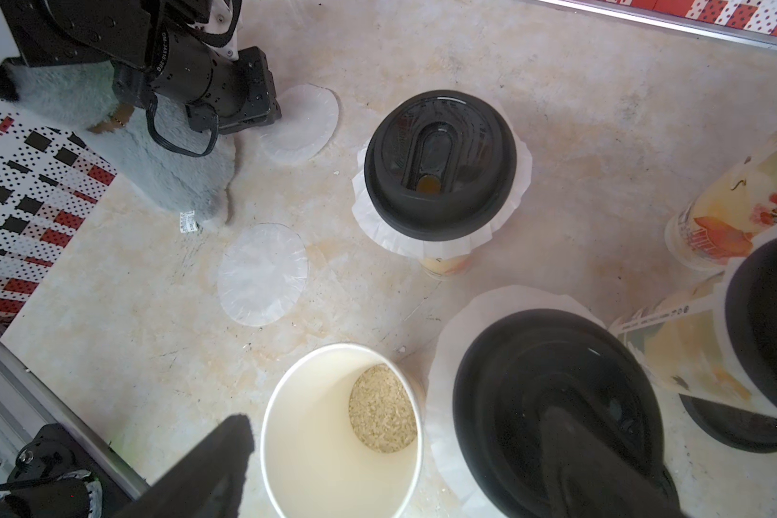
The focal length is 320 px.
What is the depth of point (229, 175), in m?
0.420
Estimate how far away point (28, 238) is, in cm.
44.7
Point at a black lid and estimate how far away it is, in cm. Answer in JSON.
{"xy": [441, 151], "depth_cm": 18.1}
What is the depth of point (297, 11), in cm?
50.5
